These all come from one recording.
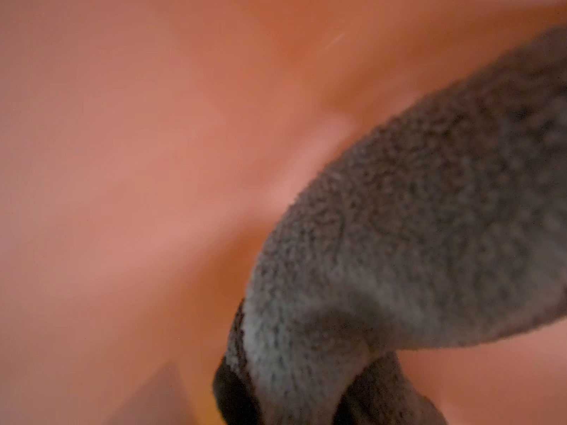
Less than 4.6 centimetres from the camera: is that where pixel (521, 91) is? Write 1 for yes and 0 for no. 0
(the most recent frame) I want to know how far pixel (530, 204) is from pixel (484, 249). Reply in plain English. Looks like 1.7 centimetres.
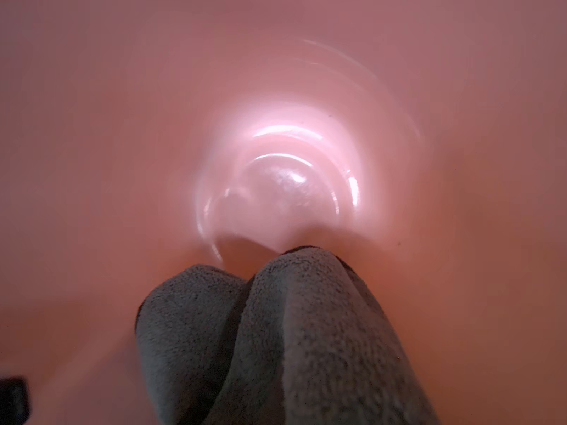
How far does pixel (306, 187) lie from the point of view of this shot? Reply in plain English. It's roughly 13.0 centimetres from the lens.
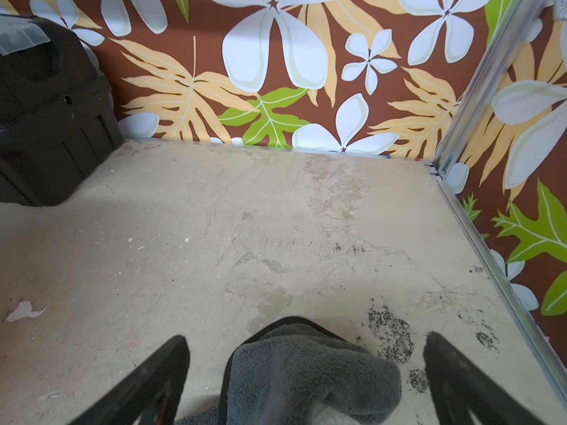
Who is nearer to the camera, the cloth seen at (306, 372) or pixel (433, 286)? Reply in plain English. The nearer one is the cloth seen at (306, 372).
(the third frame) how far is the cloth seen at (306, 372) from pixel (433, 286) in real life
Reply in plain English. Straight line: 22.0 centimetres.
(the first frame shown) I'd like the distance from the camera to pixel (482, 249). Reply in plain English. That's 6.7 centimetres.
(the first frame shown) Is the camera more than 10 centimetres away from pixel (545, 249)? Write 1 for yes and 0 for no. 0
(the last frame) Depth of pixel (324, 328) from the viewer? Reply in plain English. Around 25.5 centimetres.
